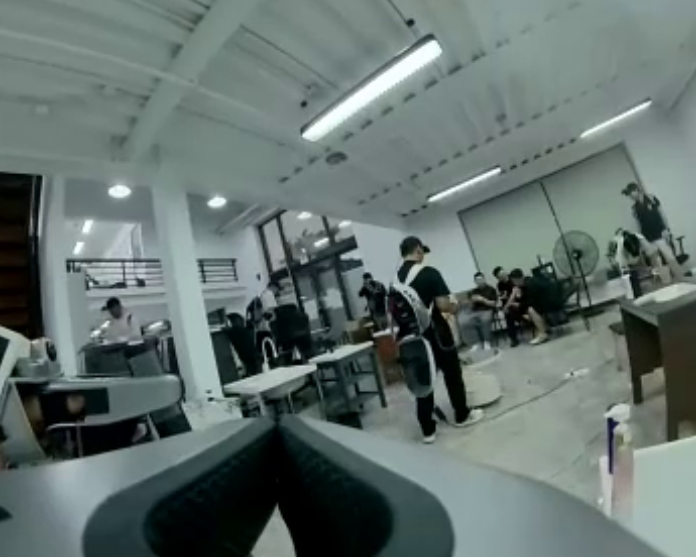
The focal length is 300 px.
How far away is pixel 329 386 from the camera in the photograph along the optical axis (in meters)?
3.420

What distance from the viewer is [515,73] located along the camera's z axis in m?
2.600

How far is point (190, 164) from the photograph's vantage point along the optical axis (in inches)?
99.94

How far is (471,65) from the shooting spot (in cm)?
233.4

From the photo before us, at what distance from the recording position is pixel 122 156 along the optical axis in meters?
1.885

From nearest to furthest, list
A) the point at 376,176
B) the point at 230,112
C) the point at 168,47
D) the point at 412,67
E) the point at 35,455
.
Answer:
the point at 35,455
the point at 168,47
the point at 412,67
the point at 230,112
the point at 376,176

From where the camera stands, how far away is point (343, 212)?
4.486 metres

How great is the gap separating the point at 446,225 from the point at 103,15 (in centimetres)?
516.9

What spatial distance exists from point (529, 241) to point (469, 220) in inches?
40.12

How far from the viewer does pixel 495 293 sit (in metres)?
4.990

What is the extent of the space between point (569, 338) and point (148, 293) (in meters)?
6.080

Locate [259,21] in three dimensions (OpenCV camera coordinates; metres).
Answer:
(-0.454, -1.512, 1.421)

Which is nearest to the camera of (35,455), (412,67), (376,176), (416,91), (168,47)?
(35,455)

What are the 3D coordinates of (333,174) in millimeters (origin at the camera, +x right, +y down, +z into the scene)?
(-152, -1294, 3721)

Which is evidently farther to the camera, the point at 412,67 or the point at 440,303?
the point at 440,303

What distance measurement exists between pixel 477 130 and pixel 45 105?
4.335 metres

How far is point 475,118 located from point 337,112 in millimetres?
2100

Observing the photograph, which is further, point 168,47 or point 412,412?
point 412,412

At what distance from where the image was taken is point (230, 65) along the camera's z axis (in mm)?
1658

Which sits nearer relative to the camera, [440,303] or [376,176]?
[440,303]

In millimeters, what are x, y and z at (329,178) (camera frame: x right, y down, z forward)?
(-208, -1277, 3820)

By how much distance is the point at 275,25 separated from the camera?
4.879 ft

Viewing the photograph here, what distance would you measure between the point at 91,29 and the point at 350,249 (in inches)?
161.50
